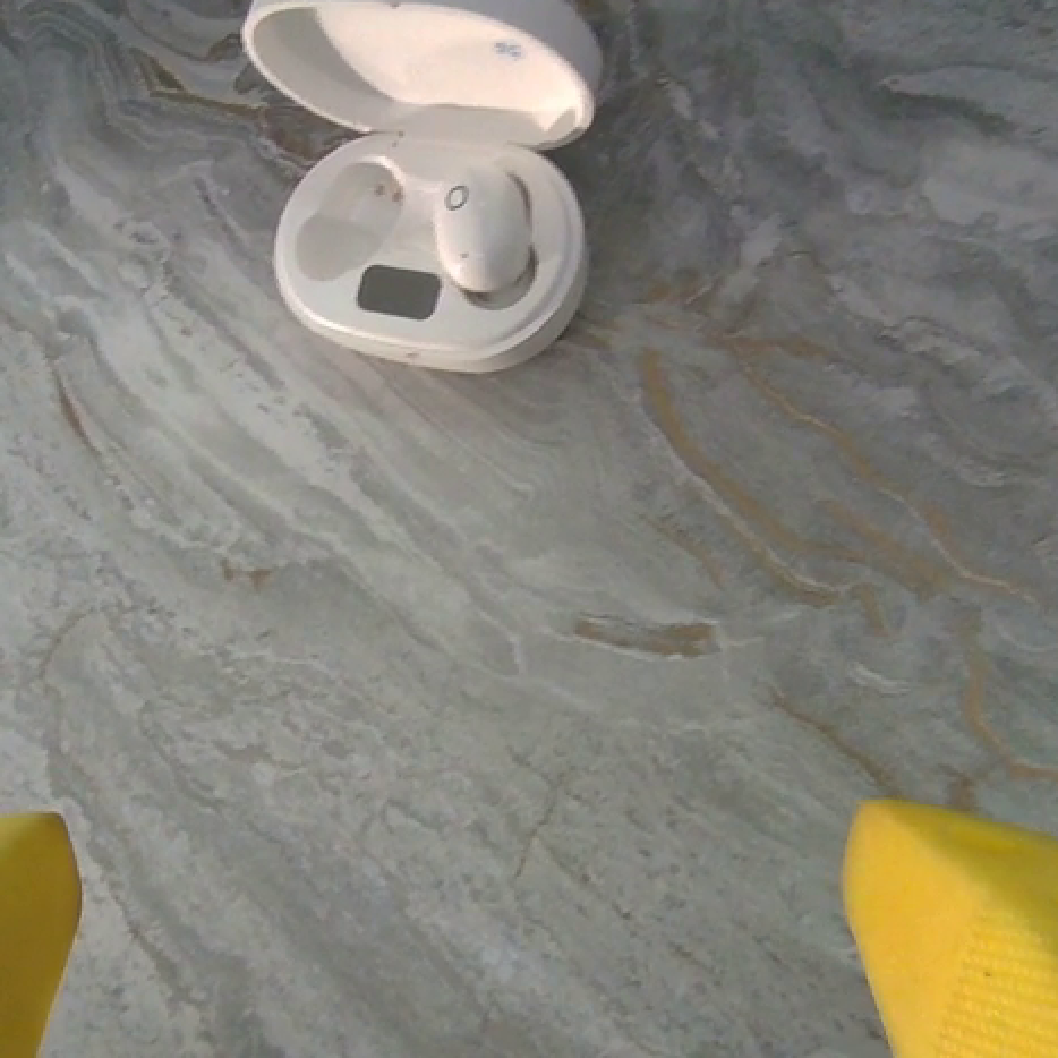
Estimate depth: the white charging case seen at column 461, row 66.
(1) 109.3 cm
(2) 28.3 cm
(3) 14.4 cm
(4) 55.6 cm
(3) 14.4 cm
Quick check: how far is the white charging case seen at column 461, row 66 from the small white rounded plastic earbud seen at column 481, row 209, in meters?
0.023 m
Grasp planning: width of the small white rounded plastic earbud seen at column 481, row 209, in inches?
0.6 in
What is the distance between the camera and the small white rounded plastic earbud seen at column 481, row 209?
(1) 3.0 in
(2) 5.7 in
(2) 5.7 in
